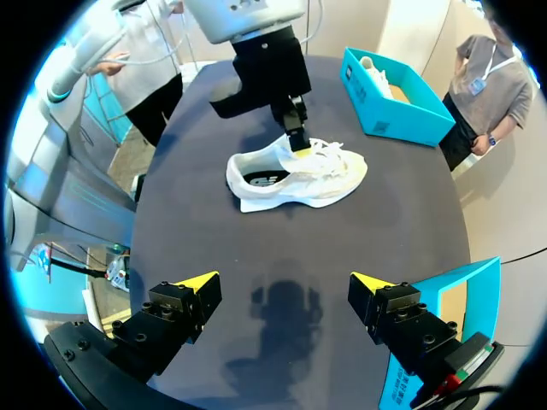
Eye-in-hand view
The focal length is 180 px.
(1) From the camera's viewpoint, is point 199,205 closer in than point 403,310?
Solution: No.
(2) Estimate the distance that separates point 326,83 and point 413,318. Give it in inches.
Solution: About 28.1 inches.
(3) Distance of point 326,83 from the lens? Give it in inches.
Solution: About 21.1 inches.
(4) Estimate depth: point 314,115. Give it in inches.
Solution: About 18.4 inches.
